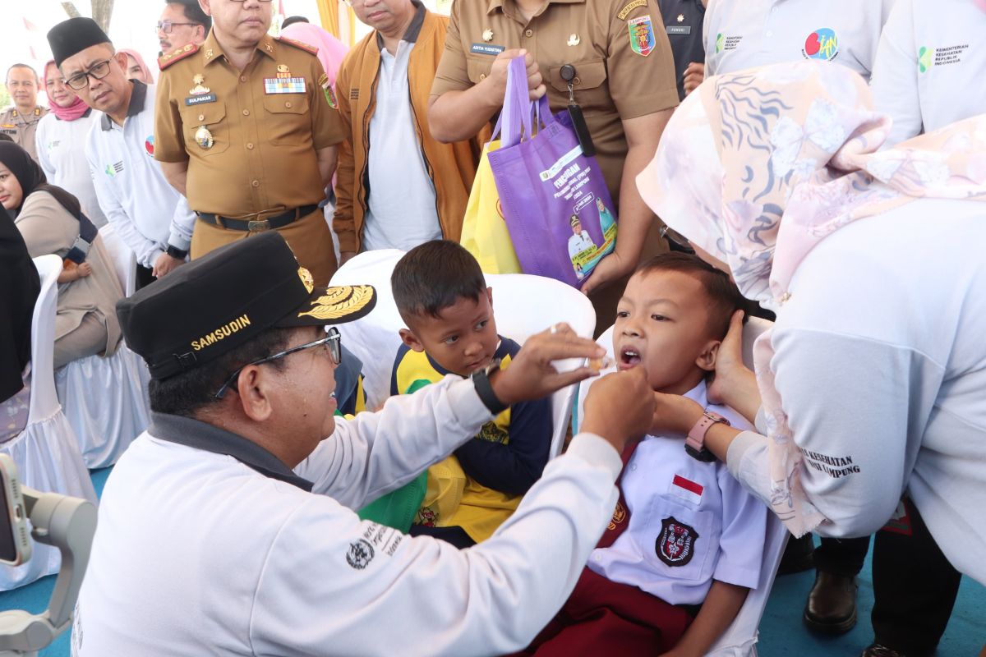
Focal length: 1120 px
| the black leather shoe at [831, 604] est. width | 10 centimeters |
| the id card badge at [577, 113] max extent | 21 centimeters |
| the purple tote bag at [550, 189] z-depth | 238 centimeters |
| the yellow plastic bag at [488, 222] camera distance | 247 centimeters |
